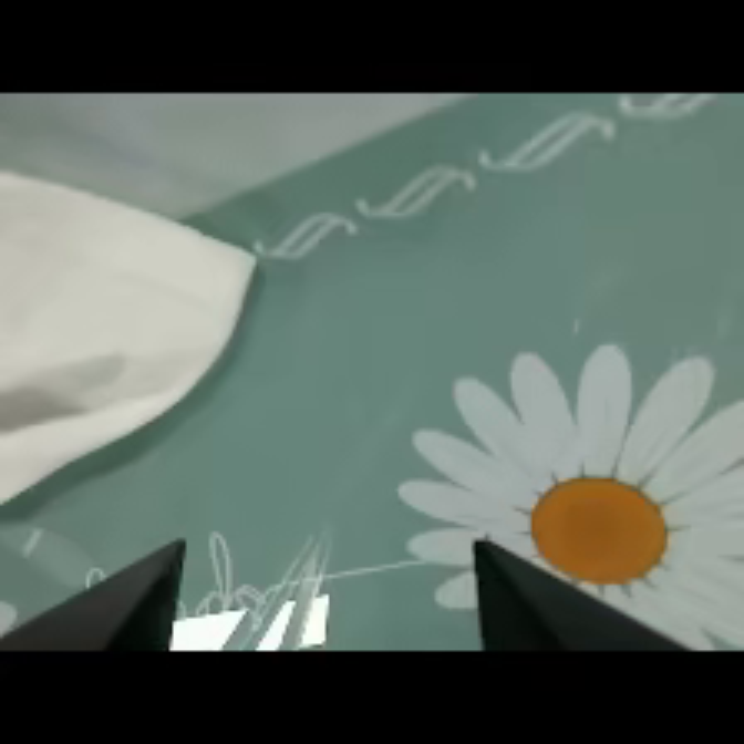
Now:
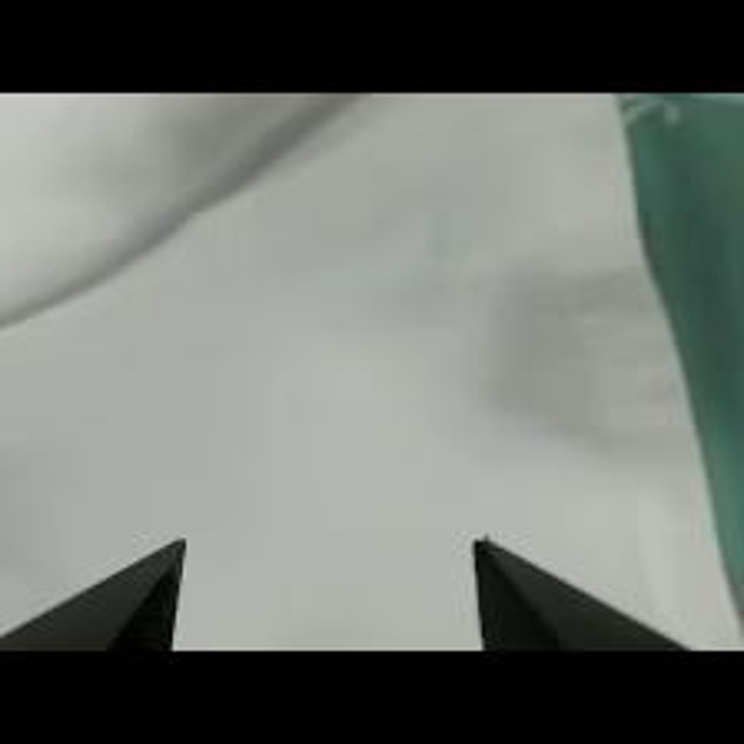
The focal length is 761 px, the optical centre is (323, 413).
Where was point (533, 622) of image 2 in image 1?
on the gripper
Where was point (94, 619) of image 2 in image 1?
on the gripper
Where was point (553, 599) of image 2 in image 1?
on the gripper
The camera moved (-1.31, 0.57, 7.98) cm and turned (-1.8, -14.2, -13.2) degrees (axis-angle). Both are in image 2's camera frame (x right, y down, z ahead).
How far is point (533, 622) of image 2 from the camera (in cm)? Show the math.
Same point in image 1: it moves with the camera, so can't triangulate
Depth ≈ 15.7 cm
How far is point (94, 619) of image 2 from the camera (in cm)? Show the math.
Same point in image 1: it moves with the camera, so can't triangulate
Depth ≈ 14.3 cm
